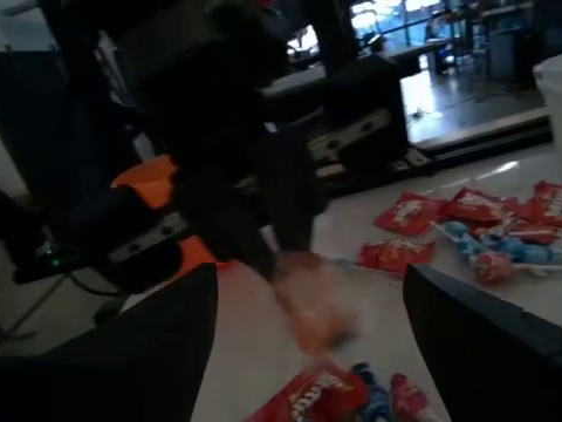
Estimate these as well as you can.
### For the fingers to point straight at the red packet located at 324,393, how much horizontal and vertical travel is needed?
right: 0.018 m and down: 0.138 m

### Tell the distance of the fingers tips to the small orange bucket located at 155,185.
0.348 m

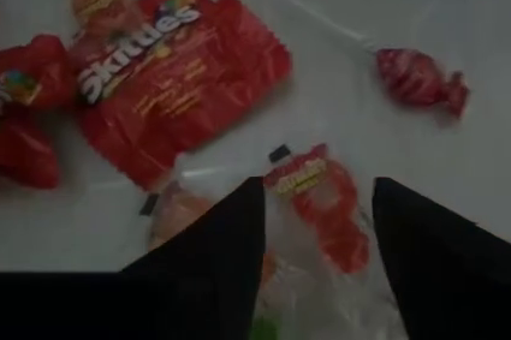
### For the fingers to point straight at the red candy packet located at 174,79, how much horizontal and vertical travel is needed?
left: 0.053 m and up: 0.020 m

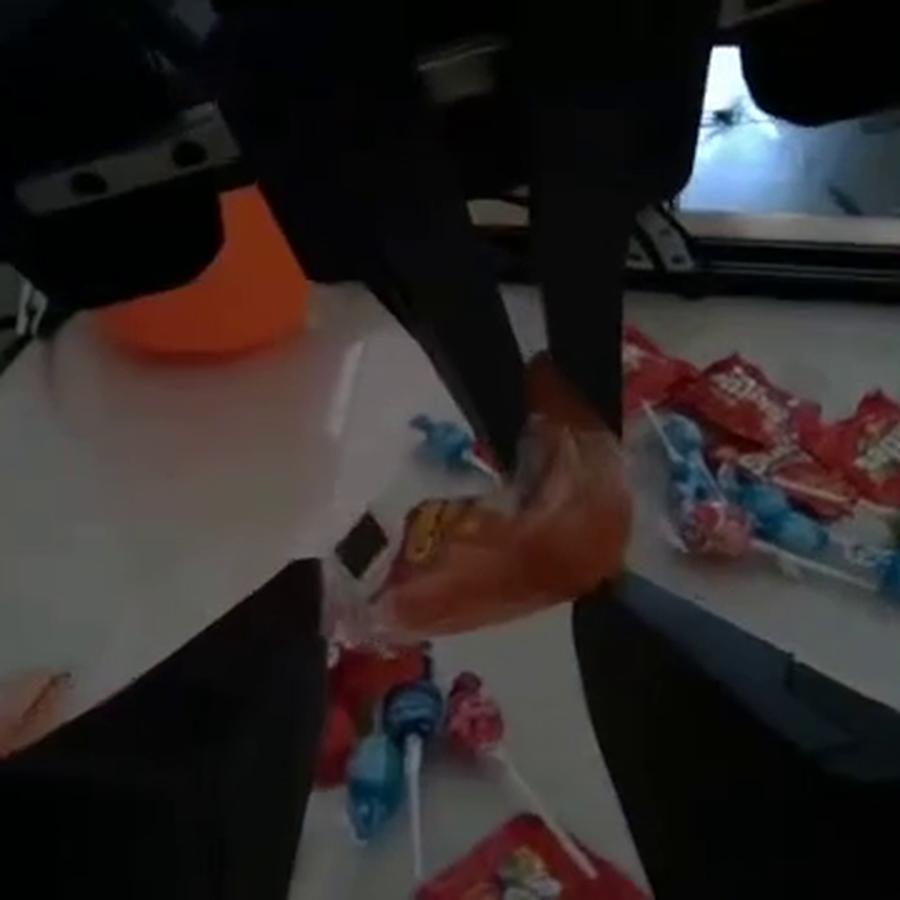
### For the fingers to point straight at the red packet located at 516,861, how much horizontal and vertical travel is needed?
right: 0.032 m and down: 0.155 m

